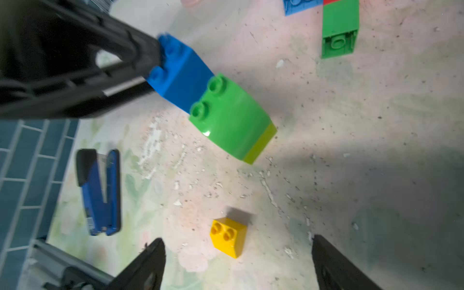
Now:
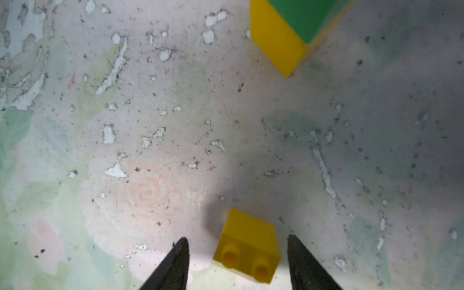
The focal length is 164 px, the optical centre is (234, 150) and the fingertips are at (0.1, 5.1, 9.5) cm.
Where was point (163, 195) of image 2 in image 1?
[195, 213]
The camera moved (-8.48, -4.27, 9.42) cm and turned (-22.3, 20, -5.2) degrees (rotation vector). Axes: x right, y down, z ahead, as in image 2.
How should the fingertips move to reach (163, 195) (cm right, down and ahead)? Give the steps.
Same point in image 1: (195, 213)
Lens distortion: small
Corrected for the turn = (195, 213) rotated by (22.3, -20, 5.2) degrees = (128, 143)
Disparity in y = 143 − 195 = -52 px
Pixels from centre = 143 − 150 = -7 px
Depth = (focal length × move down − pixels from centre × move ahead) / disparity = (164 × (-4.27) − (-7) × 9.42) / (-52) = (-700.28 − (-65.94)) / (-52) = -634.34 / (-52) = 12.2 cm
Right of the camera ≈ -5.3 cm
Down from the camera ≈ 3.1 cm
Offset = (right, down, depth) − fingertips = (-5.3, 3.1, 12.2) − (0.1, 5.1, 9.5) = (-5.4, -2.0, 2.7) cm
Is that point where the fingertips would close? no
